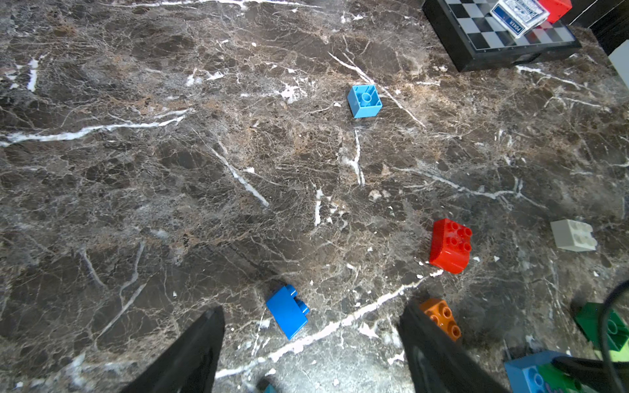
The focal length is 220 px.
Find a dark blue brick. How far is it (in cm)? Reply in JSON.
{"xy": [287, 312], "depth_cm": 17.3}
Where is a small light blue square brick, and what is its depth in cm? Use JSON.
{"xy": [365, 100], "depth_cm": 27.2}
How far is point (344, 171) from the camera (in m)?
0.261
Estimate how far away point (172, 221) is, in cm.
20.8
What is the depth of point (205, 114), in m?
0.250
